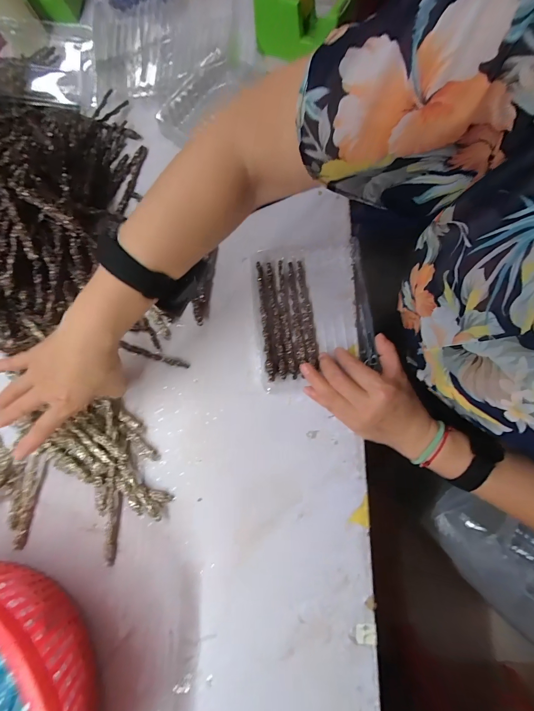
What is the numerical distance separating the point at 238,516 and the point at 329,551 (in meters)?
0.112

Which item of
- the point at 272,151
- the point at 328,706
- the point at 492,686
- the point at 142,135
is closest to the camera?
the point at 272,151

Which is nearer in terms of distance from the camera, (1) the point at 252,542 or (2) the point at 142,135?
(1) the point at 252,542

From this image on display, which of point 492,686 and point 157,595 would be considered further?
point 492,686

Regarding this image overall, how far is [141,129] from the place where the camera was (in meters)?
0.493

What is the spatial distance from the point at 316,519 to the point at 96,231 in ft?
1.481

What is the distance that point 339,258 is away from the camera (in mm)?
441

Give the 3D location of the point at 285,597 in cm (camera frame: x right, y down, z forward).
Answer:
(2.0, 27.3, 37.4)

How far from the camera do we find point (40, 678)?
26.3 centimetres

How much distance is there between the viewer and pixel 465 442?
0.372 metres

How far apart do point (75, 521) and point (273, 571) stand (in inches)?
9.67

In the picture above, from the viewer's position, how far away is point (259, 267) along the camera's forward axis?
43.0 cm

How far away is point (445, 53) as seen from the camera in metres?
0.183

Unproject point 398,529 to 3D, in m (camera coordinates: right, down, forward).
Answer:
(0.422, 0.559, 1.064)

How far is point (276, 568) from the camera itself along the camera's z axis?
0.382 meters

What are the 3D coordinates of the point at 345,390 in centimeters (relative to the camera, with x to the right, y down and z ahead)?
(8.7, 3.9, 36.7)

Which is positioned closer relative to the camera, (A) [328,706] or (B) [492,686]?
(A) [328,706]

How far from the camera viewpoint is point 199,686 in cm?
36.2

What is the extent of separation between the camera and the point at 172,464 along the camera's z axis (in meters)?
0.409

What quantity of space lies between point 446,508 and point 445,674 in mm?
558

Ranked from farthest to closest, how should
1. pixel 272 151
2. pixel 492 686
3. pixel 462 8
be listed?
1. pixel 492 686
2. pixel 272 151
3. pixel 462 8

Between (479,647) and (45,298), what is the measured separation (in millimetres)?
1275

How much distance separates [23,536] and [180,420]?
9.08 inches
